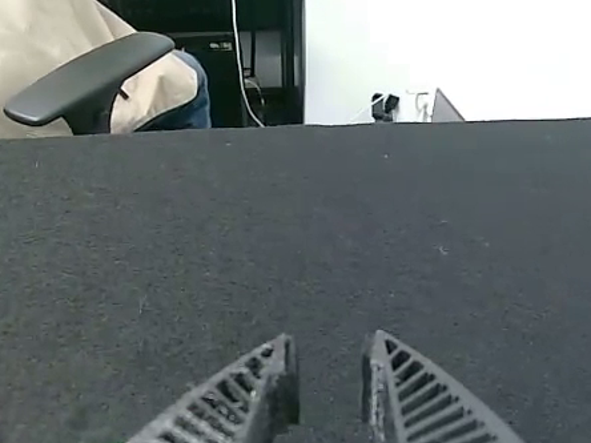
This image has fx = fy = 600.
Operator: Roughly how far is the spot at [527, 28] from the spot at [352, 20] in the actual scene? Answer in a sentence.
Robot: A straight line from the spot at [527, 28] to the spot at [352, 20] would be 0.375 m long.
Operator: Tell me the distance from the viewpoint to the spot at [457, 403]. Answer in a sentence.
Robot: The spot at [457, 403] sits 0.105 m from the camera.
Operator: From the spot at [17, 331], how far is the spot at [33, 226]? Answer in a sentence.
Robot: The spot at [33, 226] lies at a distance from the spot at [17, 331] of about 0.082 m.
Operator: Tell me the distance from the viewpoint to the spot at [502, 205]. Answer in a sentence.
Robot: The distance from the camera to the spot at [502, 205] comes out to 0.354 m.
